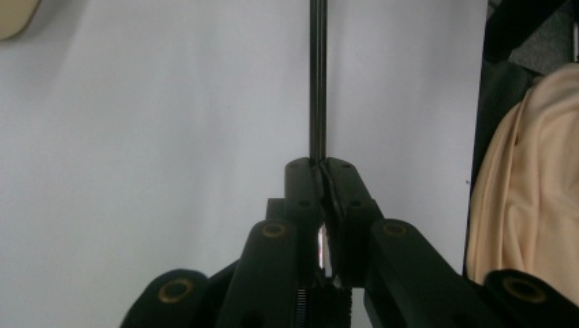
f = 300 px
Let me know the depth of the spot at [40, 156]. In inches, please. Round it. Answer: 7
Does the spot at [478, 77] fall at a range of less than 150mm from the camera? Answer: no
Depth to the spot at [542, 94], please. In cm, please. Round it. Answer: 26
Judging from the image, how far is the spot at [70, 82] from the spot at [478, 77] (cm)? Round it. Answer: 28
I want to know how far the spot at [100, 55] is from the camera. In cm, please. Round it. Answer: 19
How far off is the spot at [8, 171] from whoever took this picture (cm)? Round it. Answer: 17
